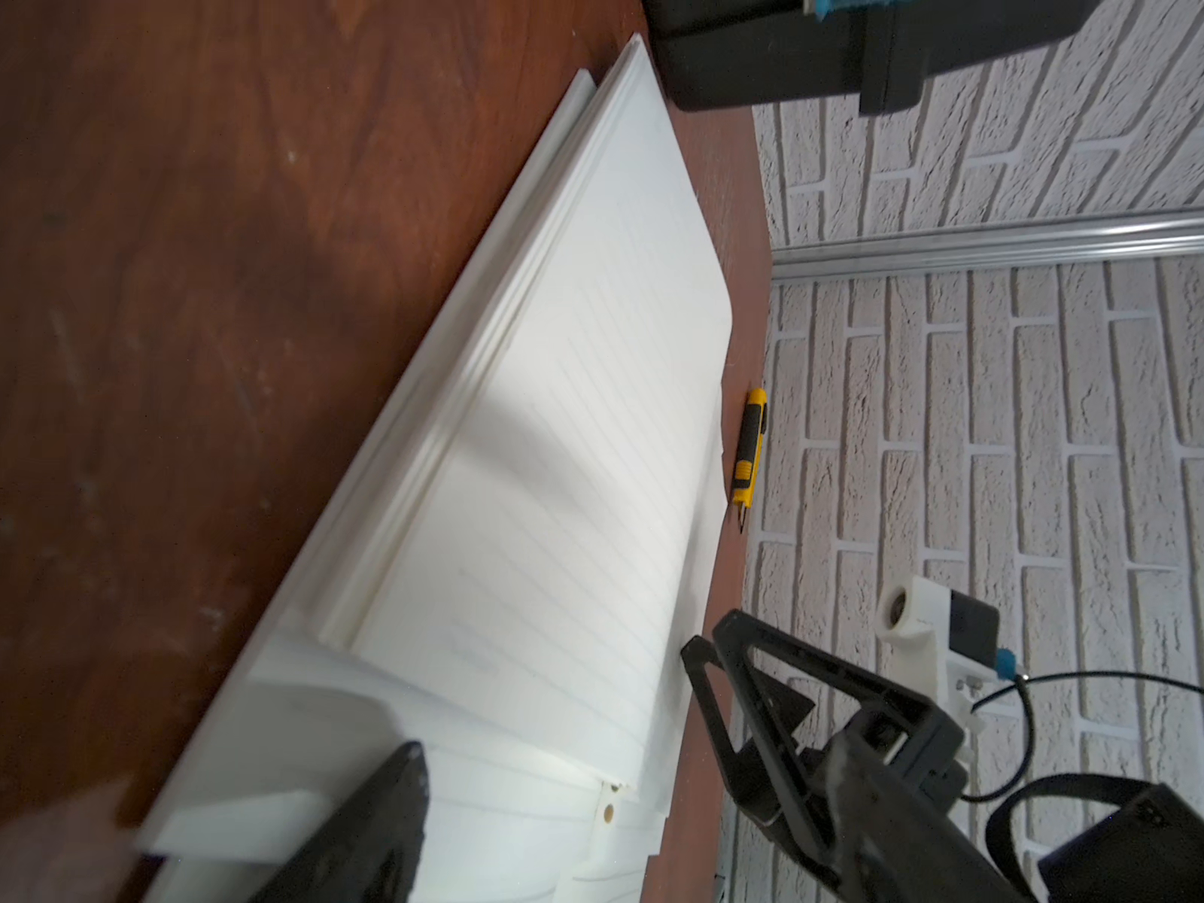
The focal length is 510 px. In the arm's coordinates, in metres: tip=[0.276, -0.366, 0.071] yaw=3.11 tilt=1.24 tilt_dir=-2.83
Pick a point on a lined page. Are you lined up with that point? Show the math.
Lined page: pixel (521, 615)
Going straight down, the gripper lands at: (430, 701)
Offset right in the picture ~ 0.021 m
Offset up in the picture ~ 0.011 m
Picture right, in the arm's axes = (cos(yaw), sin(yaw)) = (cos(3.11), sin(3.11)) = (-1.000, 0.032)
Picture up, in the arm's axes = (-sin(yaw), cos(yaw)) = (-0.032, -1.000)
Move = offset right * picture right + offset up * picture up = 0.021 * (-1.000, 0.032) + 0.011 * (-0.032, -1.000) = (-0.021, -0.010) m
Goal = tip + move = (0.276, -0.366) + (-0.021, -0.010) = (0.255, -0.376) m
Distance to move = sqrt((-0.021)**2 + (-0.010)**2) = 0.023 m
Lined up (within 0.02 m)? 0.023 >= 0.02, so no
